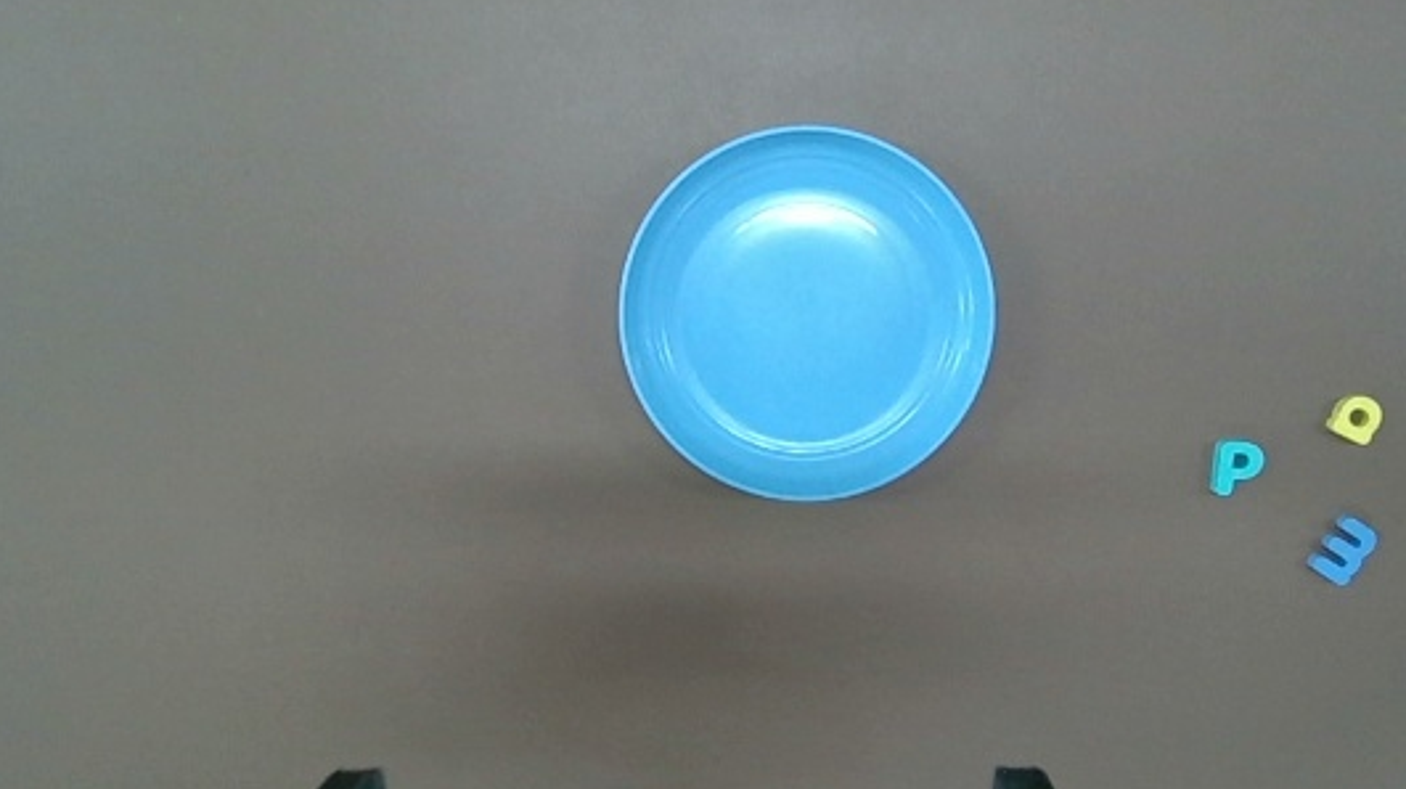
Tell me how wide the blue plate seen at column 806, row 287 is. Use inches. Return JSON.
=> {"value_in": 7.7}
